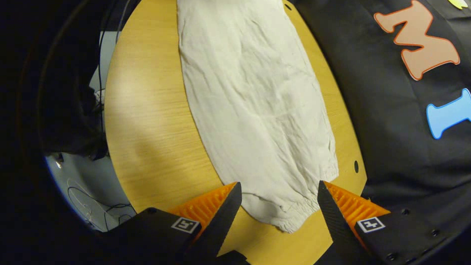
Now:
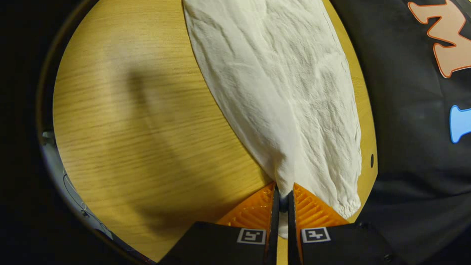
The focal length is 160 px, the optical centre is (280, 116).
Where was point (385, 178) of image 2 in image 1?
[375, 183]
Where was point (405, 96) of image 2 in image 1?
[380, 103]
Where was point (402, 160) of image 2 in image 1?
[387, 163]
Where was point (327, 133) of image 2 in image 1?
[290, 137]
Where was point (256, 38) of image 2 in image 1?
[232, 75]
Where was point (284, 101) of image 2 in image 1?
[254, 116]
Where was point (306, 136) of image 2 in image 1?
[272, 139]
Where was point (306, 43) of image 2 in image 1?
[268, 74]
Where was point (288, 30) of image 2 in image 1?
[255, 66]
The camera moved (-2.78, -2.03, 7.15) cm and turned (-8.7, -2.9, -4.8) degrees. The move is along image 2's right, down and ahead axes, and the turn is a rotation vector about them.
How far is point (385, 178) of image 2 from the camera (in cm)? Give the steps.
Same point in image 1: (375, 183)
Lens distortion: too large to triangulate
Estimated depth ≈ 61.2 cm
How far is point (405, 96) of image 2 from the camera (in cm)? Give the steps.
Same point in image 1: (380, 103)
Lens distortion: too large to triangulate
Estimated depth ≈ 49.9 cm
